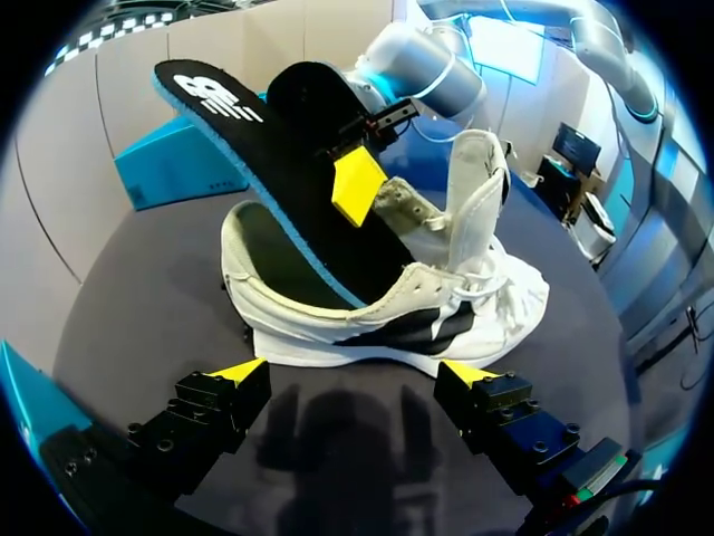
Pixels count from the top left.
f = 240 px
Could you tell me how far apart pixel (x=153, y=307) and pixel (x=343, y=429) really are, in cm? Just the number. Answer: 25.2
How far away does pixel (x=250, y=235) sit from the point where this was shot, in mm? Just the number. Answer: 133
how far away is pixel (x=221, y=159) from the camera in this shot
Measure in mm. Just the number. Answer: 305
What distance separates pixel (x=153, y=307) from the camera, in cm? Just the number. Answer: 20.5
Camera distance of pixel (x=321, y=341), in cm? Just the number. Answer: 15.0
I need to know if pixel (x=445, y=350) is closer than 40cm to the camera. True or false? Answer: True.
